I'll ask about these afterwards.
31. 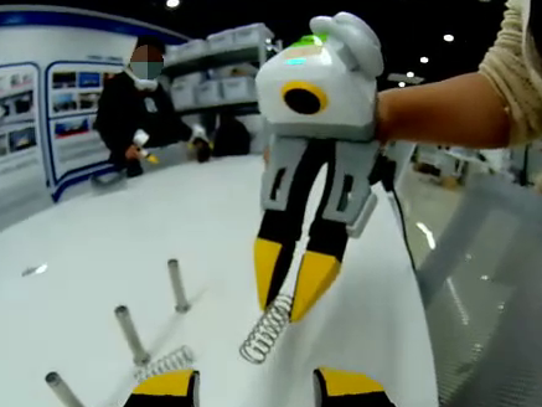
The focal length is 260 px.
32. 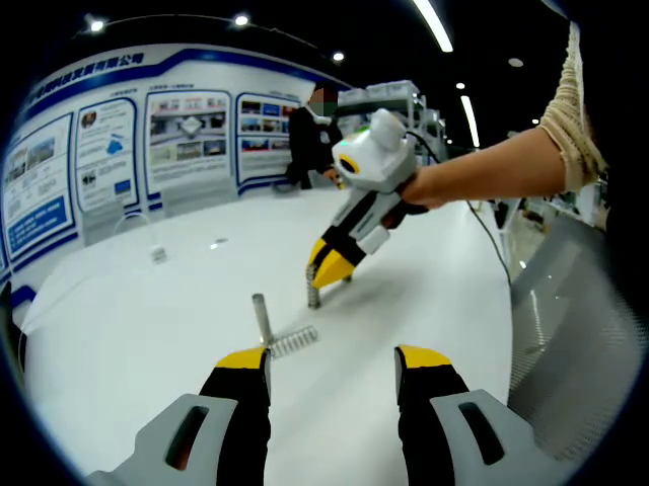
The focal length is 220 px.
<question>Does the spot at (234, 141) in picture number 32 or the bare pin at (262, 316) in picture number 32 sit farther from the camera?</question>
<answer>Looks like the spot at (234, 141) in picture number 32.</answer>
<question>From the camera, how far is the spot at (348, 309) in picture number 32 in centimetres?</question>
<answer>About 26 centimetres from the camera.</answer>
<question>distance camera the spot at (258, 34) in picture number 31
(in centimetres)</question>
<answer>Estimated at 207 centimetres.</answer>
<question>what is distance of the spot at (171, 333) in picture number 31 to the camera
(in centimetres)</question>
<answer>Around 21 centimetres.</answer>
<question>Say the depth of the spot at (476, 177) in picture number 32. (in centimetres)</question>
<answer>About 19 centimetres from the camera.</answer>
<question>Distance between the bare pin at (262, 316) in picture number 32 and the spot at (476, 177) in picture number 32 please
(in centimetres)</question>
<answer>27 centimetres or so.</answer>
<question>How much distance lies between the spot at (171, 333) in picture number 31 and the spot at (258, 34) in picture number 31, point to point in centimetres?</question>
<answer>Looks like 252 centimetres.</answer>
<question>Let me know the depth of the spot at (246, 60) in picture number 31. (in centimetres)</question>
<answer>Around 251 centimetres.</answer>
